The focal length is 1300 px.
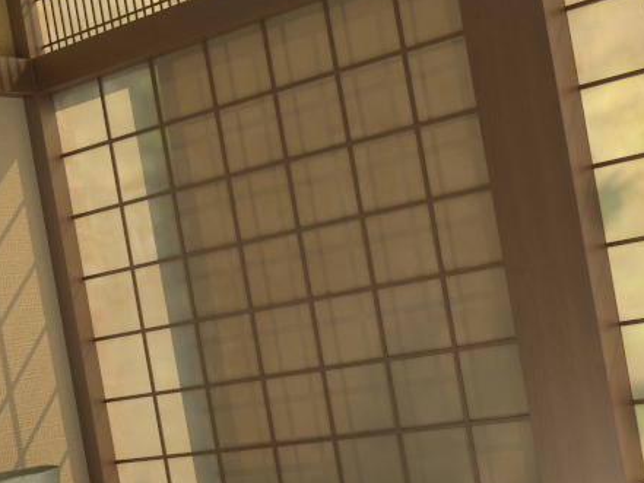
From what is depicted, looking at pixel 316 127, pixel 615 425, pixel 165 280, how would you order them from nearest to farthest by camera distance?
pixel 615 425, pixel 316 127, pixel 165 280

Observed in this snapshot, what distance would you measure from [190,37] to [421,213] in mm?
1081

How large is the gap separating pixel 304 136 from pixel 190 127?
492 mm

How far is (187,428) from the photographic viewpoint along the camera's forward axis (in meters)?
4.91

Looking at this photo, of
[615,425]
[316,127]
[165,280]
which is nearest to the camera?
[615,425]

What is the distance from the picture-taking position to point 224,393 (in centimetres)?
482

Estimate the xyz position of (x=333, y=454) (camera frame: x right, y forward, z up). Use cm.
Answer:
(4, 459, -76)

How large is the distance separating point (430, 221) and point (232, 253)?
0.79m

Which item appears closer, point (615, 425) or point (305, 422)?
point (615, 425)

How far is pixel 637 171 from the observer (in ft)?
13.6

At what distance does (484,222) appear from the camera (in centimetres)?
429

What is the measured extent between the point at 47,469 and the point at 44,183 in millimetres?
1338

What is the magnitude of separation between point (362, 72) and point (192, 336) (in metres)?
1.18

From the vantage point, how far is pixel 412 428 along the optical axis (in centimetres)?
443

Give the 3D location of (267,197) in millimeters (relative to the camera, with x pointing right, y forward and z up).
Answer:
(-196, 4692, 156)

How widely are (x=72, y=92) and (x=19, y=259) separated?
71 centimetres

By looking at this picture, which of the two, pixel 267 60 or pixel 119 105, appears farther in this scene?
pixel 119 105

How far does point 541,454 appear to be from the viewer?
13.5 ft

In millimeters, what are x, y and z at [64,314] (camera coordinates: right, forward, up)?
(-1019, 5075, -286)

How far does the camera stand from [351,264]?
14.9 ft

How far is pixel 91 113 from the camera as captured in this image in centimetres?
508

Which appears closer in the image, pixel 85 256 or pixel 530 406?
pixel 530 406

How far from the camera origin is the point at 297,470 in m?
4.67
